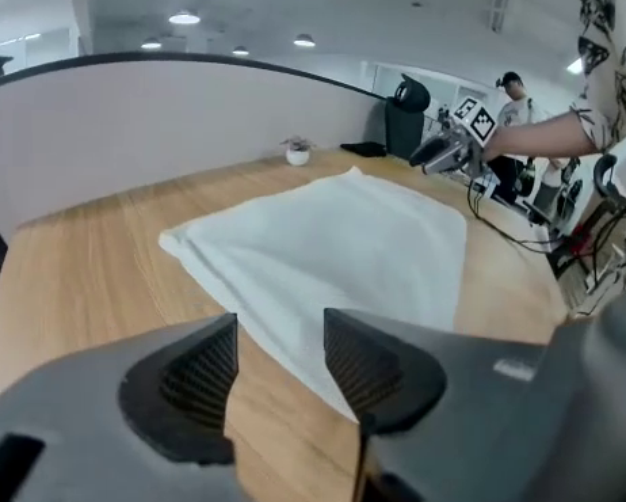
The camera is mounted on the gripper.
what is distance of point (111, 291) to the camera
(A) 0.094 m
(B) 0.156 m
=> B
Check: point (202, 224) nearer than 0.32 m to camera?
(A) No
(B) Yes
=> B
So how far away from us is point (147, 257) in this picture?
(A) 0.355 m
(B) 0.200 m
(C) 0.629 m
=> B
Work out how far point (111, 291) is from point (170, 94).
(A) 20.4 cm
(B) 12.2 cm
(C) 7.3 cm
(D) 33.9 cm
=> D
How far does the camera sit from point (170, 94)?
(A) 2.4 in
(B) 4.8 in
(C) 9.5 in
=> C
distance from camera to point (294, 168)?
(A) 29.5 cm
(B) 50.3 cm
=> B
